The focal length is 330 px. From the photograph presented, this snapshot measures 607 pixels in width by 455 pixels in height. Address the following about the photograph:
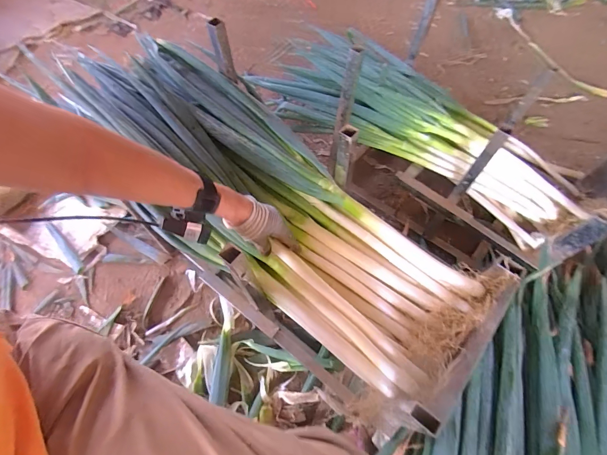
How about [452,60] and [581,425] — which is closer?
[581,425]

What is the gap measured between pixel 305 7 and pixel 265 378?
1.52 metres

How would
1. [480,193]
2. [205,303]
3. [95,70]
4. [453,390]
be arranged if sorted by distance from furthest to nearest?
[205,303] → [480,193] → [95,70] → [453,390]

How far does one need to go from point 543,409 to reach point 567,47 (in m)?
1.42

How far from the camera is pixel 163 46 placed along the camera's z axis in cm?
69.5

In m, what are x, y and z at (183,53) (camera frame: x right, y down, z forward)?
(-0.249, -0.361, 0.692)

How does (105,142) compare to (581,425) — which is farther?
(581,425)

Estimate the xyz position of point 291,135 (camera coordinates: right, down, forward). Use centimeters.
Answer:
(-2.3, -18.7, 67.3)

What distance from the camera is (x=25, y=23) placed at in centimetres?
132.8

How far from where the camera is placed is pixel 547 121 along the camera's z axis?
43.56 inches

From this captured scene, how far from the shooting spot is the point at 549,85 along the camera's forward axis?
1152mm

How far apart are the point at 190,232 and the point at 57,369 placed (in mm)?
213

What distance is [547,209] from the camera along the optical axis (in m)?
0.68

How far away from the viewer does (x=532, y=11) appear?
138.9 cm

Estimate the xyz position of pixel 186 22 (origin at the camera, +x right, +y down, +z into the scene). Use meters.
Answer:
(-0.493, -0.868, 1.414)

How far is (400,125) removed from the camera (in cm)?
81.0

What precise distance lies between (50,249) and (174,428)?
0.83m

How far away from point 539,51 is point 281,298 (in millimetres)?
1431

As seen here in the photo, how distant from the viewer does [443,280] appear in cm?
58.1

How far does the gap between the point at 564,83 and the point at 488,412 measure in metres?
1.22

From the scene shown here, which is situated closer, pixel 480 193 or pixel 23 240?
pixel 480 193

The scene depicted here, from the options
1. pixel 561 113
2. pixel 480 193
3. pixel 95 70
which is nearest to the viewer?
pixel 95 70

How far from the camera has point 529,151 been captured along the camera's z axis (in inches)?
31.49
